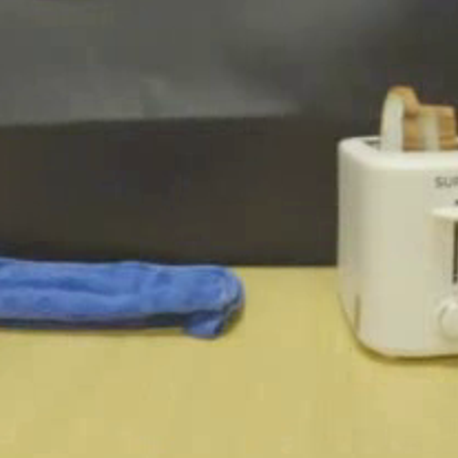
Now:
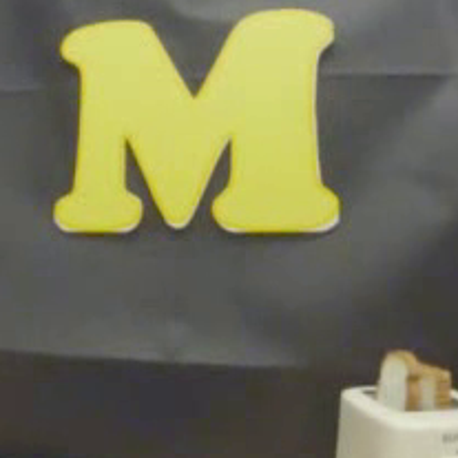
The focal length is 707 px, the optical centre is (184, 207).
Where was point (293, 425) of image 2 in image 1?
[293, 191]
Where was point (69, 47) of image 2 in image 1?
out of view
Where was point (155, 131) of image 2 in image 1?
out of view
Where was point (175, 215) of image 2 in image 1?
out of view
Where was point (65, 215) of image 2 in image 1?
out of view
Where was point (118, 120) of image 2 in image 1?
out of view
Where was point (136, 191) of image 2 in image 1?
out of view
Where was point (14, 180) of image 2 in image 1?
out of view
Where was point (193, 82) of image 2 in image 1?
out of view
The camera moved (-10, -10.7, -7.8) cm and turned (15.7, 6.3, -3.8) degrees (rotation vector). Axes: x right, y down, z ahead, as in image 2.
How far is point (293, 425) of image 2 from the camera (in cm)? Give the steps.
In image 1: (293, 191)
Lens distortion: too large to triangulate
Depth ≈ 78.8 cm
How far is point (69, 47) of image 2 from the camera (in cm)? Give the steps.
In image 1: out of view, so can't triangulate
Depth ≈ 94.7 cm
